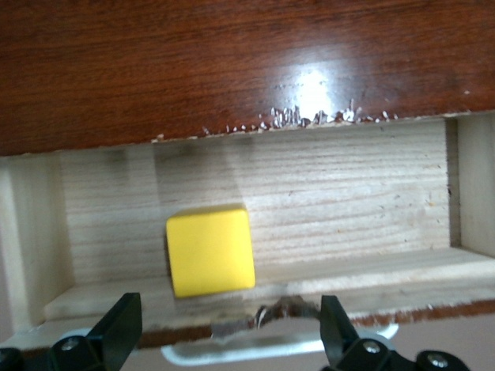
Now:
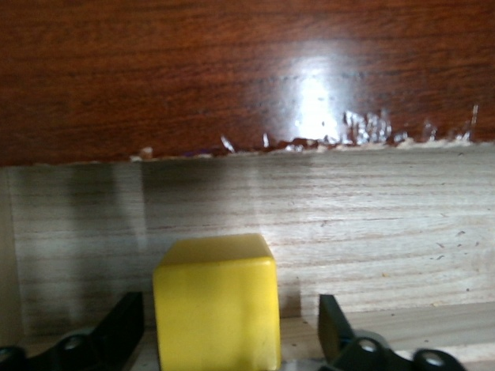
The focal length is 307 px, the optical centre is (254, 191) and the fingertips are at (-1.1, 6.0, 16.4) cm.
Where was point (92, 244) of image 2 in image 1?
[121, 215]
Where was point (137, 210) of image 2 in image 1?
[152, 188]
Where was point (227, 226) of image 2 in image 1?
[218, 198]
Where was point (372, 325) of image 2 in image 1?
[328, 266]
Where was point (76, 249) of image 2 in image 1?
[109, 219]
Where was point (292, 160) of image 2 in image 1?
[264, 146]
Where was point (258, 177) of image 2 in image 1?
[240, 161]
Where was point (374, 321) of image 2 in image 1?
[331, 264]
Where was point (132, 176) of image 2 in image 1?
[148, 163]
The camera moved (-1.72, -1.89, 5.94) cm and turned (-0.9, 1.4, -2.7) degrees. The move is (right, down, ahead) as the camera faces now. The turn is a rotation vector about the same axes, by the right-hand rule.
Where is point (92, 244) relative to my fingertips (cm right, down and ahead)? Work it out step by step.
Match in image 1: (121, 215)
Lens distortion: small
With the camera's turn undone = (121, 215) rotated by (0.9, -1.4, 2.7) degrees = (111, 204)
Parallax in y = 204 − 244 = -40 px
Pixels from centre = 204 − 191 = 13 px
Depth = (focal length × move down − pixels from centre × move ahead) ÷ parallax = (307 × (-1.89) − 13 × 5.94) ÷ (-40) = (-580.23 − 77.22) ÷ (-40) = -657.45 ÷ (-40) = 16.4 cm
Right of the camera = (x − centre x) × depth ÷ focal length = (92 − 254) × 16.4 ÷ 307 = -8.7 cm
Down from the camera = (y − centre y) × depth ÷ focal length = (244 − 191) × 16.4 ÷ 307 = 2.8 cm
From the fingertips = (right, down, depth) − fingertips = (-8.7, 2.8, 16.4) − (-1.1, 6.0, 16.4) = (-7.6, -3.2, 0.0) cm
Between the fingers? no
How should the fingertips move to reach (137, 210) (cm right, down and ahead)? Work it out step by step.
Match in image 1: (152, 188)
Lens distortion: small
With the camera's turn undone = (152, 188) rotated by (0.9, -1.4, 2.7) degrees = (144, 178)
Parallax in y = 178 − 210 = -32 px
Pixels from centre = 178 − 191 = -13 px
Depth = (focal length × move down − pixels from centre × move ahead) ÷ parallax = (307 × (-1.89) − (-13) × 5.94) ÷ (-32) = (-580.23 − (-77.22)) ÷ (-32) = -503.01 ÷ (-32) = 15.7 cm
Right of the camera = (x − centre x) × depth ÷ focal length = (137 − 254) × 15.7 ÷ 307 = -6.0 cm
Down from the camera = (y − centre y) × depth ÷ focal length = (210 − 191) × 15.7 ÷ 307 = 1.0 cm
From the fingertips = (right, down, depth) − fingertips = (-6.0, 1.0, 15.7) − (-1.1, 6.0, 16.4) = (-4.9, -5.0, -0.7) cm
Between the fingers? no
